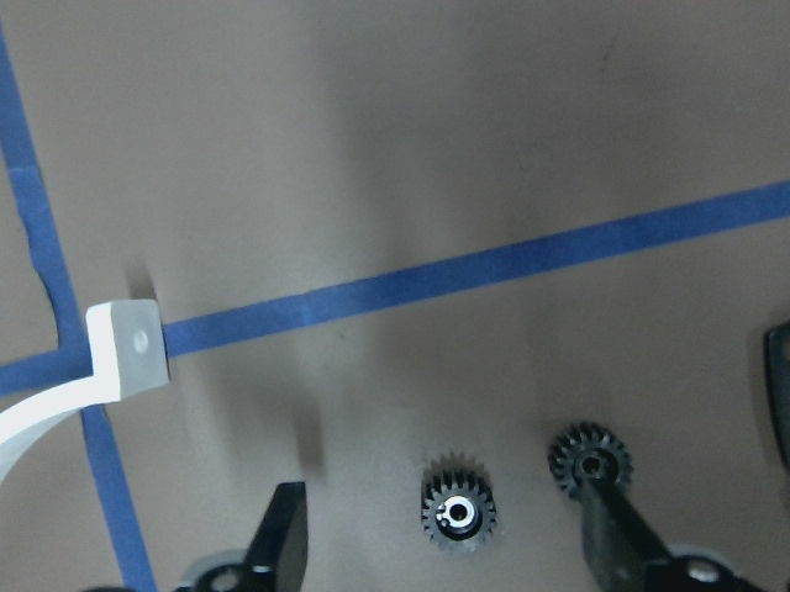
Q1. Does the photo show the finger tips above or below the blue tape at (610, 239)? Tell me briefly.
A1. The finger tips appear below the blue tape at (610, 239) in the photo.

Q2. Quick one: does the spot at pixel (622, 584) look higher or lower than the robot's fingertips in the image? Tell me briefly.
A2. The spot at pixel (622, 584) is lower in the image.

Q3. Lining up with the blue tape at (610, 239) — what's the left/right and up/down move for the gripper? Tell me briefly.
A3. Approximately 4.8 cm to the right and 7.3 cm up.

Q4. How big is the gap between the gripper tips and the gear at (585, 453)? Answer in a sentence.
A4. The gear at (585, 453) is 4.4 cm away.

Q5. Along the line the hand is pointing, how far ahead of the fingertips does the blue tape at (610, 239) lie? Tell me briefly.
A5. 1.3 cm ahead.

